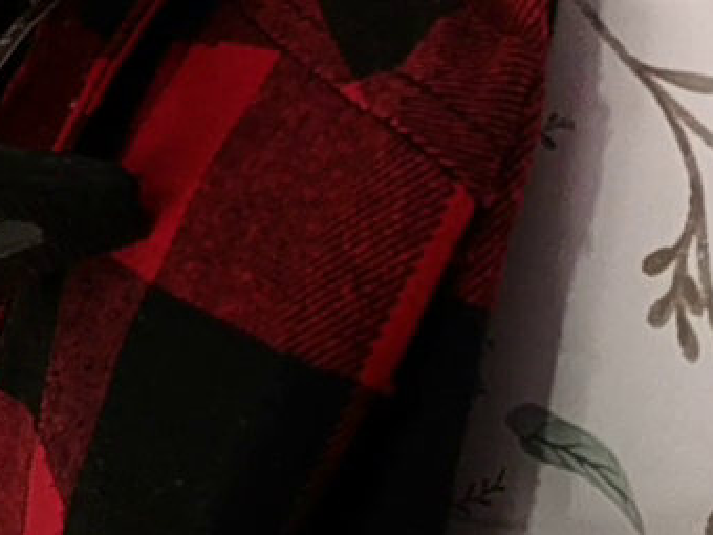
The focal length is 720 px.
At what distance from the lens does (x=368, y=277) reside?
0.08 m

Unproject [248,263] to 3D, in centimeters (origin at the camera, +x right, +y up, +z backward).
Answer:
(-1.3, 0.1, -8.5)

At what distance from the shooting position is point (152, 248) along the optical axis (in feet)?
0.32

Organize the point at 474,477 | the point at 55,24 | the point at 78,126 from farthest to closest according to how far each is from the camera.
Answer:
the point at 55,24
the point at 78,126
the point at 474,477

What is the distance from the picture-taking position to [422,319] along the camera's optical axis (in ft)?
0.27

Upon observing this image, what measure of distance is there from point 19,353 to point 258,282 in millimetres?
76

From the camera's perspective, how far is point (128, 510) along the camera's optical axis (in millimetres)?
85

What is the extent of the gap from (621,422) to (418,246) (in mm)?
33

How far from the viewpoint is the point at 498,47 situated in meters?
0.08

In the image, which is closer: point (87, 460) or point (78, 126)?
point (87, 460)

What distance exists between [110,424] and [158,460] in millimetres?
13

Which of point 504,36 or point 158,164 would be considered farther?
point 158,164

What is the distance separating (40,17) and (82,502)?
0.12 metres

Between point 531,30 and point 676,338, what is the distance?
4.0 centimetres

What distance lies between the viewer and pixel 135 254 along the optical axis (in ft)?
0.33

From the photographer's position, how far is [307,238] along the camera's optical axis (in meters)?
0.08

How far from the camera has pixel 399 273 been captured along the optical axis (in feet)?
0.25

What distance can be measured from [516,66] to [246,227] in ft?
0.12

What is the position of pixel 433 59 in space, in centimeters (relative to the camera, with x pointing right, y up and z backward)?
(0.9, 2.4, -8.2)

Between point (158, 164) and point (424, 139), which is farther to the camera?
point (158, 164)

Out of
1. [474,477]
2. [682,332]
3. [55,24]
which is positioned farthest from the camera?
[55,24]

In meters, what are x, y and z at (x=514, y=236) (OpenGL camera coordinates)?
(0.021, 0.004, -0.095)

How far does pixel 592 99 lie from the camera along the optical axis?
87 millimetres
